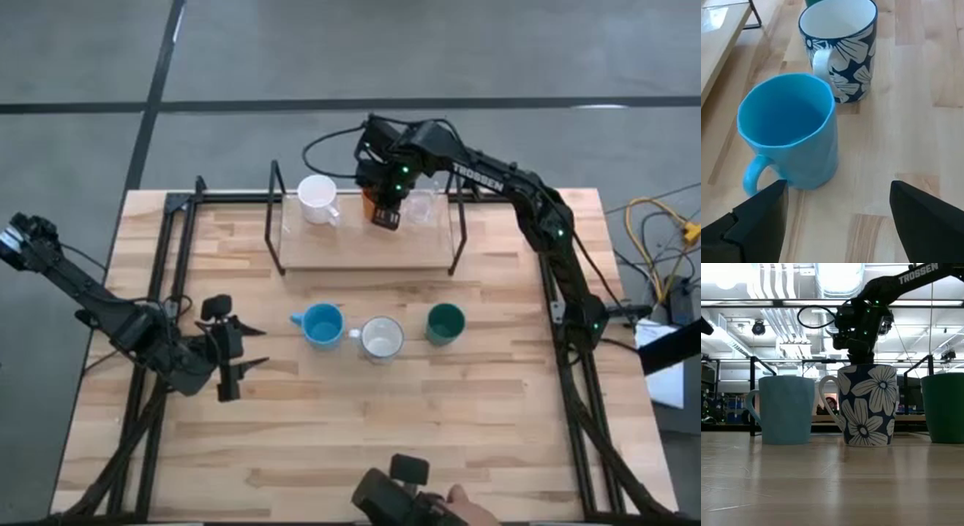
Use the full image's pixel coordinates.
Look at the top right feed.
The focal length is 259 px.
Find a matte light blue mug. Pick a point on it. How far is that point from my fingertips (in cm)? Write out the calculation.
Where the fingertips would meet: pixel (840, 191), depth ~ 11.0 cm
Matte light blue mug: pixel (791, 131), depth ~ 30.1 cm
Forward = object depth - fingertip depth = 30.1 - 11.0 = 19.1 cm
Right of the fingertips ~ -3.9 cm
Down from the fingertips ~ -3.5 cm
Distance = sqrt(forward**2 + right**2 + down**2) = sqrt(19.1**2 + (-3.9)**2 + (-3.5)**2) = 19.8 cm
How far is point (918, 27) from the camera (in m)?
0.402
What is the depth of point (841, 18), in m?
0.305
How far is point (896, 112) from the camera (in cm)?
31.9
